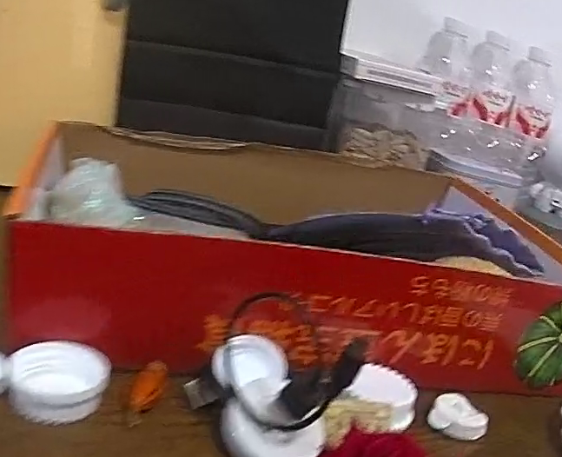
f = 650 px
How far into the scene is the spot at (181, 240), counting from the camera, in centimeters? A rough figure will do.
Estimated at 27 centimeters.

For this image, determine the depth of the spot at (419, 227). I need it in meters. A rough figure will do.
I'd say 0.34 meters.

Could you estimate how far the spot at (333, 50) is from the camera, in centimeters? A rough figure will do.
Roughly 67 centimeters from the viewpoint.

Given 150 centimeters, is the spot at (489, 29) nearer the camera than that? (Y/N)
Y

